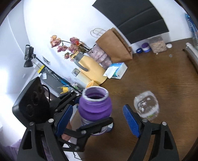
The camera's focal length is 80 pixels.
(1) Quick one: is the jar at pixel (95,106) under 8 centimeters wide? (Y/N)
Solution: Y.
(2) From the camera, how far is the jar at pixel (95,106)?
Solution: Close to 9.8 centimeters.
